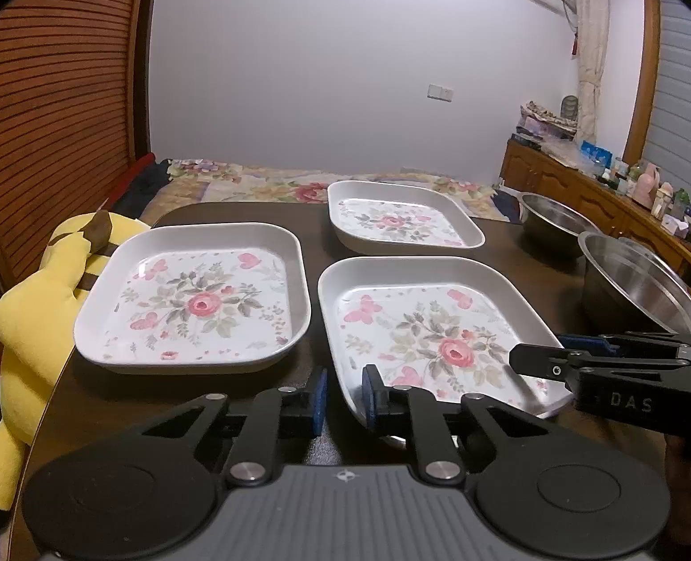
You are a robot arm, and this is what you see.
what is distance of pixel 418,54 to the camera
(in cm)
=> 169.0 centimetres.
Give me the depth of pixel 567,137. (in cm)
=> 170.5 centimetres.
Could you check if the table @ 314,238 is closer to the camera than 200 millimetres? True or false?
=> False.
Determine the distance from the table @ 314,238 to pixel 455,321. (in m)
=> 0.153 metres.
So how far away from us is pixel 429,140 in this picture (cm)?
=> 204.1 centimetres.
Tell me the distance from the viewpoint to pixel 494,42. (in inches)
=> 63.8 inches.
